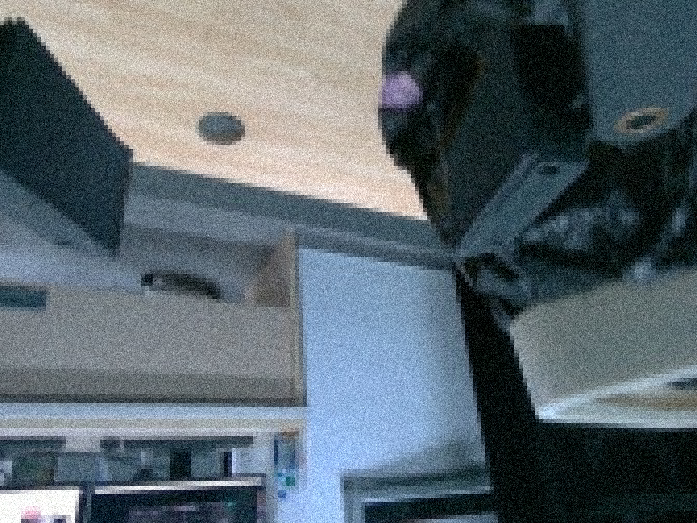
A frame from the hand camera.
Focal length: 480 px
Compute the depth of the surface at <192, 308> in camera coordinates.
153 centimetres
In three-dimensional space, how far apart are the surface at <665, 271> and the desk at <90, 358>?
145 centimetres
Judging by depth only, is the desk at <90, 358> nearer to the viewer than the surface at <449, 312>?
Yes
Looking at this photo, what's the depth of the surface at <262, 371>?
154 centimetres
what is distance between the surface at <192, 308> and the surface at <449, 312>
108 centimetres
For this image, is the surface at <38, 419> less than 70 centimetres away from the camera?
No
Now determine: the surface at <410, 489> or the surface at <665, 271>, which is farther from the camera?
The surface at <410, 489>
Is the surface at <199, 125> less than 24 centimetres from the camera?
No
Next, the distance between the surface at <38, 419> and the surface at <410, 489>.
113 centimetres
